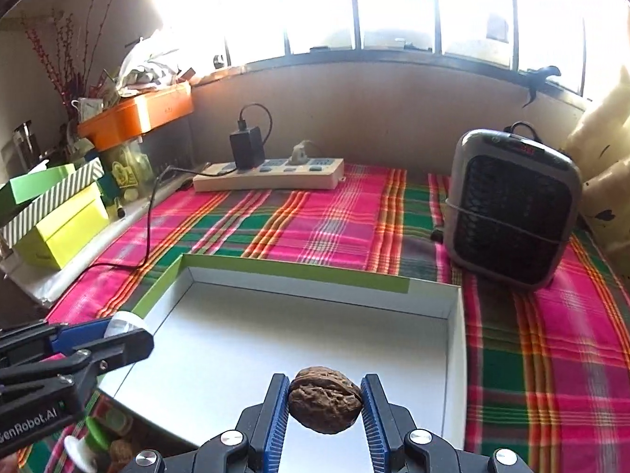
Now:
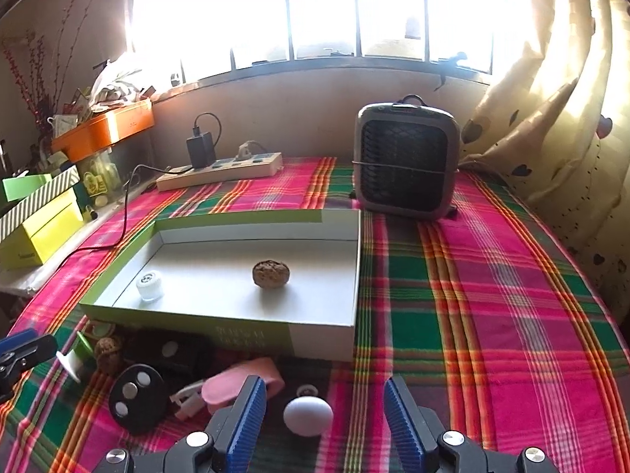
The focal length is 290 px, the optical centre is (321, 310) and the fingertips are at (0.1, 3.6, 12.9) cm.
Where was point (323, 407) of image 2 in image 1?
out of view
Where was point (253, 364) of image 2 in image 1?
out of view
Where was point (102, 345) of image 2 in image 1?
[119, 451]
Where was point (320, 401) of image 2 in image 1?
out of view
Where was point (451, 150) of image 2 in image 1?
[572, 212]
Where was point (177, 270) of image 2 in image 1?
[209, 330]
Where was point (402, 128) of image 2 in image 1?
[518, 174]
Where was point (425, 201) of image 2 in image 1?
[528, 270]
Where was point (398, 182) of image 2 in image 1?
[501, 242]
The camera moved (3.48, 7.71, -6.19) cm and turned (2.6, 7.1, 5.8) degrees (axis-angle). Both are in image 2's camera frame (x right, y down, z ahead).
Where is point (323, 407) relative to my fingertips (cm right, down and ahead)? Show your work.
In image 1: out of view, so can't triangulate
Estimated depth: about 14.2 cm
Right of the camera: about 0.1 cm
Down from the camera: about 4.9 cm
Offset = (right, down, depth) - fingertips = (0.1, 4.9, 14.2) - (0.1, 3.6, 12.9) = (0.0, 1.3, 1.3) cm
Between the fingers? maybe
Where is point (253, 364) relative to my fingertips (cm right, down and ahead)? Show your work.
In image 1: out of view, so can't triangulate
Estimated depth: about 16.2 cm
Right of the camera = (x - centre x) * depth / focal length = (253 - 321) * 16.2 / 290 = -3.8 cm
Down from the camera = (y - centre y) * depth / focal length = (364 - 310) * 16.2 / 290 = 3.0 cm
Offset = (right, down, depth) - fingertips = (-3.8, 3.0, 16.2) - (0.1, 3.6, 12.9) = (-3.9, -0.6, 3.3) cm
Between the fingers? no
